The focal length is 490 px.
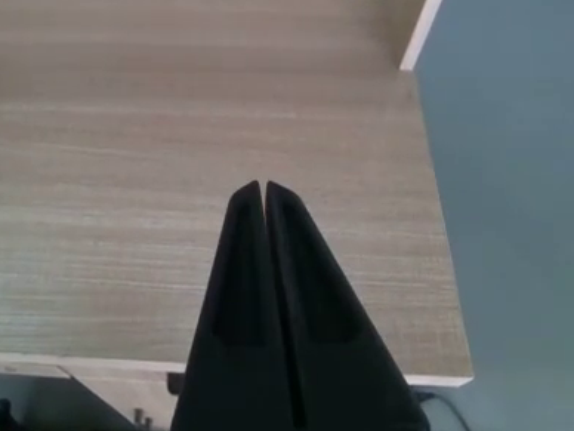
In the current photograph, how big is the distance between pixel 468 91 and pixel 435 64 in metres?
0.134

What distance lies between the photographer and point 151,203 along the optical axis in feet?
1.454

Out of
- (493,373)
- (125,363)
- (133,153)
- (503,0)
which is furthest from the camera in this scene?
(503,0)

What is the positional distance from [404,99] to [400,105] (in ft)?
0.034

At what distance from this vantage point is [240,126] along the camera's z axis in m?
0.502

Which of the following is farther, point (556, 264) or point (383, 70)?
point (556, 264)

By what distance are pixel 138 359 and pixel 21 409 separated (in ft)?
2.661

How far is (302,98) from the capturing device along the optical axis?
1.743 feet

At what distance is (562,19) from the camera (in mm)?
1755

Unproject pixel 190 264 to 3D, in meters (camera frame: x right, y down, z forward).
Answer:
(-0.086, 0.043, 0.416)

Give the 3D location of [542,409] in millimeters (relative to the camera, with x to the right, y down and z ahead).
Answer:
(545, 422, 1116)

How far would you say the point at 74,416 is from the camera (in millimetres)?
973

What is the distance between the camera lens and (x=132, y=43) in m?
0.550

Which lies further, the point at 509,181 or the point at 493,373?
the point at 509,181

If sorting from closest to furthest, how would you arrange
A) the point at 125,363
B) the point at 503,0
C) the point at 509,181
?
the point at 125,363, the point at 509,181, the point at 503,0

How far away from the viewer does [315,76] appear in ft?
1.804

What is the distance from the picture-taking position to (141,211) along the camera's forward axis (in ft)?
1.437

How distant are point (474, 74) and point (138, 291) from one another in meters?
1.475

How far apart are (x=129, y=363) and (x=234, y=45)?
0.376 metres

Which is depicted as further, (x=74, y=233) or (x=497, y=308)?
(x=497, y=308)

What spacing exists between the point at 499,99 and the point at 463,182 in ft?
1.123

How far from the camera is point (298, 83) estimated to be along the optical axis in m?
0.541

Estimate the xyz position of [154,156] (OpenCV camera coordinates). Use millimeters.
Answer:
(-133, -59, 472)
